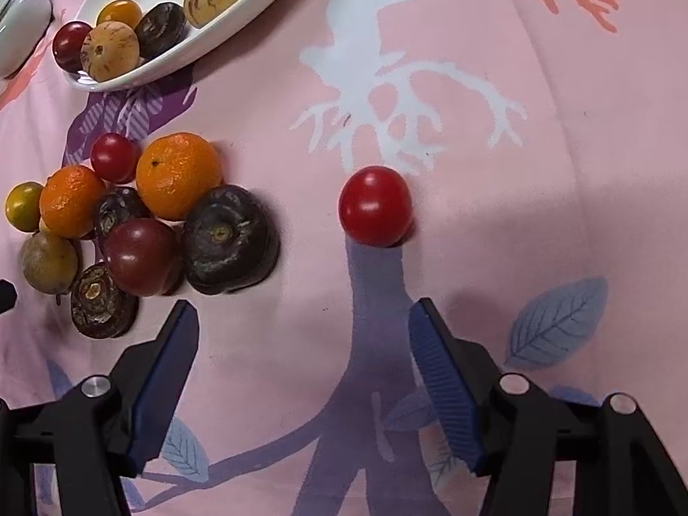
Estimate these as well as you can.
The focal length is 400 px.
Q: Looking at the red tomato seen at x=374, y=198, how wide is it in centimetres? A rough figure will do.
A: about 3 cm
Q: Please give distance of the round brown fruit seen at x=143, y=251 from the red tomato seen at x=374, y=198. (in centimetres) A rough figure will do.
A: about 11 cm
